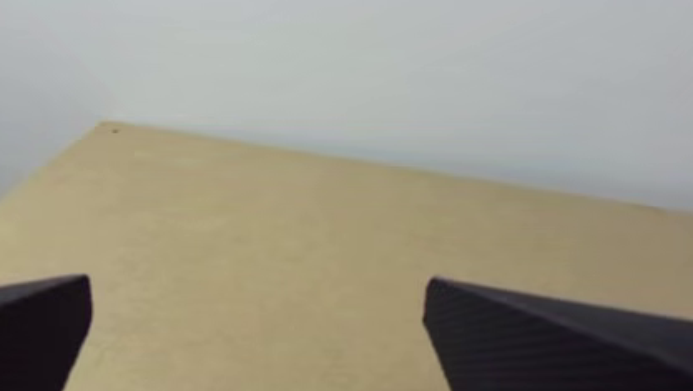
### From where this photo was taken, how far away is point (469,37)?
54.0 centimetres

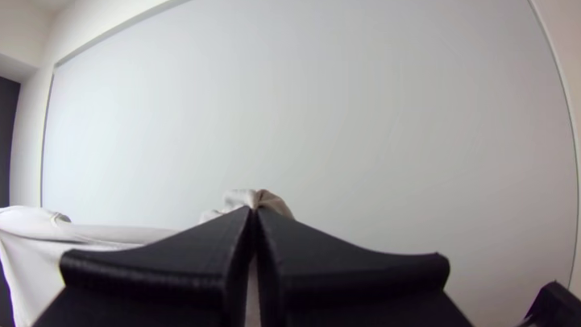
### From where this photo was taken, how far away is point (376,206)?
52.0 centimetres

